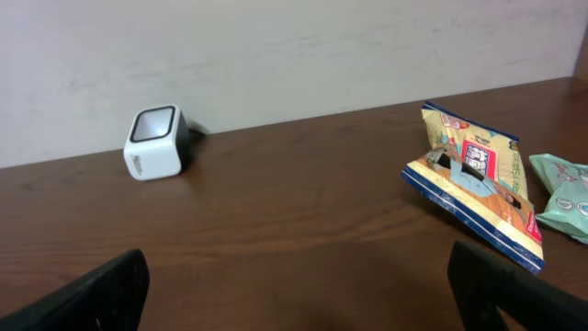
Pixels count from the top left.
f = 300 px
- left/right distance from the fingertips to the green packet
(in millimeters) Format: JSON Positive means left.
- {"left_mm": -275}
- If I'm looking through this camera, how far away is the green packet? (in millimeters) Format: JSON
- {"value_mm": 300}
